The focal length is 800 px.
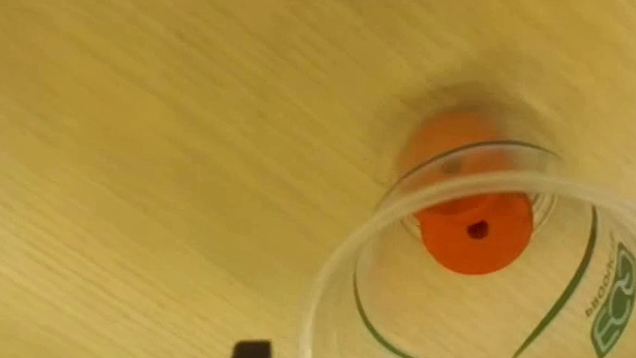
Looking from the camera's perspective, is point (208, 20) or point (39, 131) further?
point (39, 131)

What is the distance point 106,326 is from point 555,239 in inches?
7.13

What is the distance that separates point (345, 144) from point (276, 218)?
0.04m

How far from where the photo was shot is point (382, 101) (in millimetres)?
274

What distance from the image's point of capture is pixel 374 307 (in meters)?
0.31

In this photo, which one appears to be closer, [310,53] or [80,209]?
[310,53]

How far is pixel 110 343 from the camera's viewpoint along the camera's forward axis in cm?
32.8

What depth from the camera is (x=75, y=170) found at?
296 mm

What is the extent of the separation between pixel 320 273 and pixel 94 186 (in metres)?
0.09

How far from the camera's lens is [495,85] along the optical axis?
0.878 ft

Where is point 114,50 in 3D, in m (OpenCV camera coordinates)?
(-0.069, -0.043, 0.276)

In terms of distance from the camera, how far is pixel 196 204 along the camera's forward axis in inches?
11.70

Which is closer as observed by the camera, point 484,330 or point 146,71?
point 146,71

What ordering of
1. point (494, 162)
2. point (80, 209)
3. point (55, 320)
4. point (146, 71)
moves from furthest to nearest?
point (55, 320) → point (80, 209) → point (146, 71) → point (494, 162)

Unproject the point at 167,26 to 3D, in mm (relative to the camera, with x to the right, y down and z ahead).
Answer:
(-50, -50, 271)

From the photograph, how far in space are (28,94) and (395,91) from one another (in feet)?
0.42

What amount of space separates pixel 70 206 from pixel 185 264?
1.90 inches

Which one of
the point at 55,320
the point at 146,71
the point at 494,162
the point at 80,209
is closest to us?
the point at 494,162

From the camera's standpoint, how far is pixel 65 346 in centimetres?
33.1

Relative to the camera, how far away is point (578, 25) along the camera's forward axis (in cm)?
25.7

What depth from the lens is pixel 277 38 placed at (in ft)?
0.88

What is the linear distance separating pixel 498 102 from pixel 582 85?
2.7 centimetres

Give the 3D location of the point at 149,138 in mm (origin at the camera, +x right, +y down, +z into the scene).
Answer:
(-60, -14, 288)
